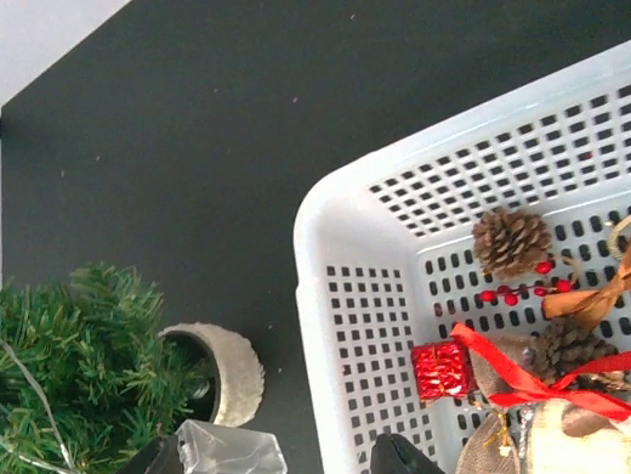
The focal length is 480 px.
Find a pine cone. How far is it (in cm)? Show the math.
Position in the image: (509, 240)
Endpoints: (512, 210), (512, 277)
Size in pixels = 277 - 210 = 67 px
Physical size ≈ 4.1 cm
Depth = focal length · physical size / size in pixels = 480 · 4.1 / 67 = 29.4 cm
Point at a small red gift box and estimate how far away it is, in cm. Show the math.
Position in the image: (442, 368)
Endpoints: (415, 377), (469, 365)
Size in pixels = √((469 - 415)² + (377 - 365)²) = 55 px
Physical size ≈ 3.4 cm
Depth = focal length · physical size / size in pixels = 480 · 3.4 / 55 = 29.7 cm
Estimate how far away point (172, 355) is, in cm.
33.5
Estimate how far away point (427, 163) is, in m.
0.26
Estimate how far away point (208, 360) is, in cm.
39.1
